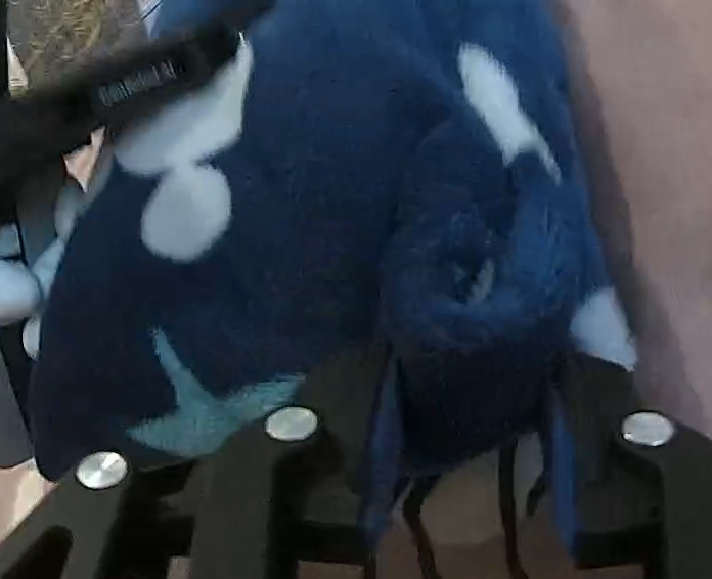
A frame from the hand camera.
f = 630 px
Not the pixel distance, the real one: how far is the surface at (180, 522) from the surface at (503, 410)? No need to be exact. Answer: Straight line: 57 millimeters.
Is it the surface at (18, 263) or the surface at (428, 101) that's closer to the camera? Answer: The surface at (428, 101) sits closer.
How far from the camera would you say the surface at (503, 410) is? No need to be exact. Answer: About 106 millimeters from the camera.
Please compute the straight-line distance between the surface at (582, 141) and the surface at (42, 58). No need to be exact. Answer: Around 1526 millimeters, point to point.
